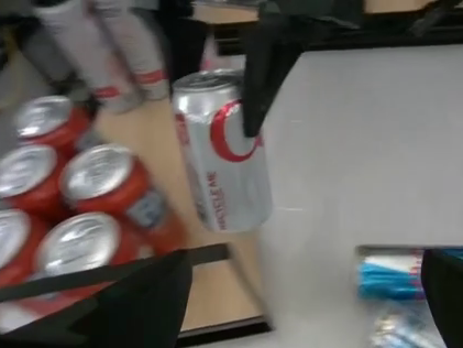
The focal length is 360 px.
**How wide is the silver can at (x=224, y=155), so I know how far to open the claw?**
59 millimeters.

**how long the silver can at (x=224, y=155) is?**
124 millimeters.

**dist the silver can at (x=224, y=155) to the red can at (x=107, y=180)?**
94 millimeters.

